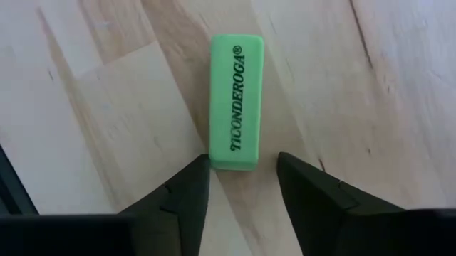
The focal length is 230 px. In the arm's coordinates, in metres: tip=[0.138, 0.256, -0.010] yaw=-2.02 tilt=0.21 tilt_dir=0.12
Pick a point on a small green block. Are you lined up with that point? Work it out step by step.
Small green block: at (236, 103)
Going straight down, the gripper lands at: (248, 166)
Error right in the picture ≈ -0.005 m
Error up in the picture ≈ 0.031 m
Picture right, in the arm's axes = (cos(yaw), sin(yaw)) = (cos(-2.02), sin(-2.02)) = (-0.434, -0.901)
Picture up, in the arm's axes = (-sin(yaw), cos(yaw)) = (0.901, -0.434)
Move = error right × picture right + error up × picture up = -0.005 × (-0.434, -0.901) + 0.031 × (0.901, -0.434) = (0.030, -0.009) m
Goal = tip + move = (0.138, 0.256) + (0.030, -0.009) = (0.168, 0.247) m
Distance to move = √(0.030² + (-0.009)²) = 0.031 m
Lined up (within 0.02 m)? 0.031 ≥ 0.02, so no
